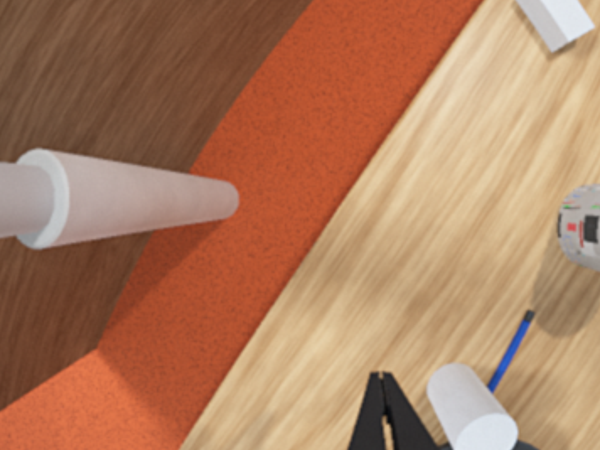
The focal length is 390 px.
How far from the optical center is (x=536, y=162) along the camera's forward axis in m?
0.278

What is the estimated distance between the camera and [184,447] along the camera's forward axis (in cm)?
32.3

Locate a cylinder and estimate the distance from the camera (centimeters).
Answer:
[471,415], 21.5 centimeters

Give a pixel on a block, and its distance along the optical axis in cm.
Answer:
(553, 10), 23.9 cm

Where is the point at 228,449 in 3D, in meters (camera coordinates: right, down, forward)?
(-0.072, 0.207, 0.318)

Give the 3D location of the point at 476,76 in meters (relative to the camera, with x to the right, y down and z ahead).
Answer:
(0.141, -0.123, 0.279)

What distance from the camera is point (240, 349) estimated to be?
937 millimetres

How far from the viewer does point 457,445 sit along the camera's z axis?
8.26 inches

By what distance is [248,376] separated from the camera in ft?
1.021

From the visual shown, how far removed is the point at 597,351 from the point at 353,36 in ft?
2.769

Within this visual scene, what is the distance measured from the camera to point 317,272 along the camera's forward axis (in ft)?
0.986

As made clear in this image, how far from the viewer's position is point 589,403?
0.284 meters

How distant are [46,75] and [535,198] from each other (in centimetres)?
50.1

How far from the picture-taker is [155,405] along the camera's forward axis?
0.973 m

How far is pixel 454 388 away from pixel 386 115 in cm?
72.9

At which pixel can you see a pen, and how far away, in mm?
[511, 351], 281 mm
